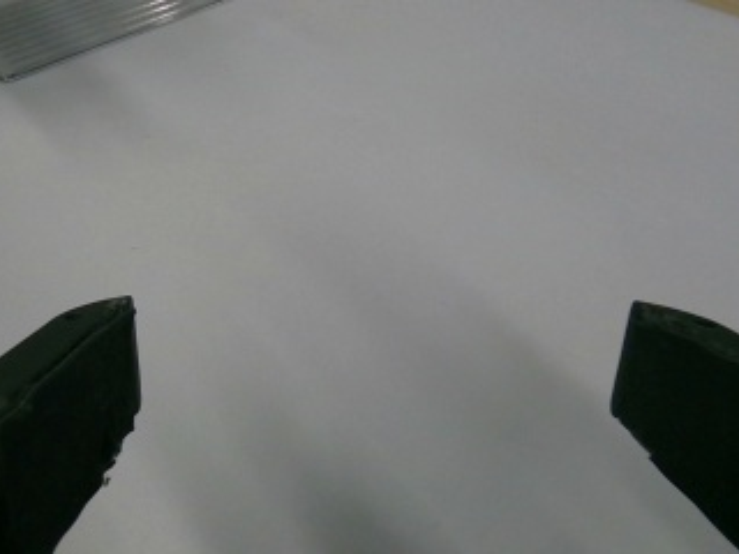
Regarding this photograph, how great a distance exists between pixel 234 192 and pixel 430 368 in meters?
0.117

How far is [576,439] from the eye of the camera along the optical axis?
163mm

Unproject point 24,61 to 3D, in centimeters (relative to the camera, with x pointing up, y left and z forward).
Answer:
(12.8, 20.4, 27.8)

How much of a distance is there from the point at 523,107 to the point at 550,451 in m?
0.179

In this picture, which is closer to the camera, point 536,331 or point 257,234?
point 536,331

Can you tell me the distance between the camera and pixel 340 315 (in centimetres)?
18.6

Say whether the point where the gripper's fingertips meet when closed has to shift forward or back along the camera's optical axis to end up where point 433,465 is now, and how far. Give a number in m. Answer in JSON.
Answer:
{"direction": "forward", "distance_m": 0.043}

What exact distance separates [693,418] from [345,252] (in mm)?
142

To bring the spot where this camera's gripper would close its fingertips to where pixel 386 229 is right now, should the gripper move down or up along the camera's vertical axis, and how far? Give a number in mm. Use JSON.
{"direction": "up", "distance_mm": 26}

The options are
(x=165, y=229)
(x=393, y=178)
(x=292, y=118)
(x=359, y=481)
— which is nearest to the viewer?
(x=359, y=481)

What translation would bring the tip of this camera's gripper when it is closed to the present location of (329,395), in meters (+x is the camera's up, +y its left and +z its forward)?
(-0.033, 0.013, 0.055)

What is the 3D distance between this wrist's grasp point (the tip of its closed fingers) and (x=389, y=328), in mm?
73

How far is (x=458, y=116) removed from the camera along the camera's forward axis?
26.0cm

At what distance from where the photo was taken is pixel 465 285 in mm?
197

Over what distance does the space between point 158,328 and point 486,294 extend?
123mm

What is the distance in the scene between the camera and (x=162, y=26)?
31.0 cm

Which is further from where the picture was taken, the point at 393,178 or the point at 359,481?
the point at 393,178

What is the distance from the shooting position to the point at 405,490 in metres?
0.151

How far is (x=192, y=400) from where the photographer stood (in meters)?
0.164

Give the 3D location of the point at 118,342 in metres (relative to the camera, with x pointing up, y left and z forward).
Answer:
(-0.010, 0.039, 0.076)

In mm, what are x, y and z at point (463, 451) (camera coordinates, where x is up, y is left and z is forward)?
(-54, -29, 159)

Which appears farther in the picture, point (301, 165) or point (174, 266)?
point (301, 165)

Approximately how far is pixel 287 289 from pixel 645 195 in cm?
16.2

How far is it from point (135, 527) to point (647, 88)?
311 millimetres

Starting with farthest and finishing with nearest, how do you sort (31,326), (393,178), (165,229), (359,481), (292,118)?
1. (292,118)
2. (393,178)
3. (165,229)
4. (31,326)
5. (359,481)

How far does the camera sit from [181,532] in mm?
140

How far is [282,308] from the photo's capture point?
18.7 centimetres
